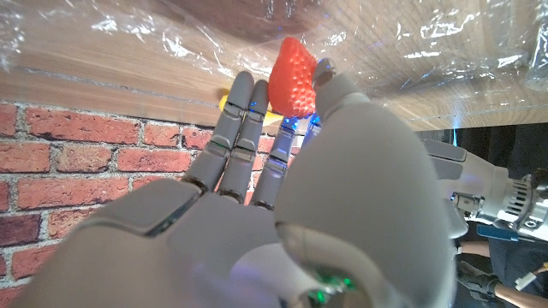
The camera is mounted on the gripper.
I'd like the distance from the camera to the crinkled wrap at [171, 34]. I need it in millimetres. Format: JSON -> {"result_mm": 151}
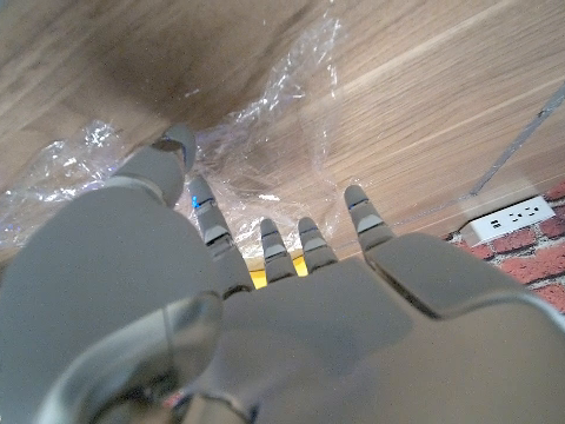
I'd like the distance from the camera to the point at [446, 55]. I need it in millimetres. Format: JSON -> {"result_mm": 175}
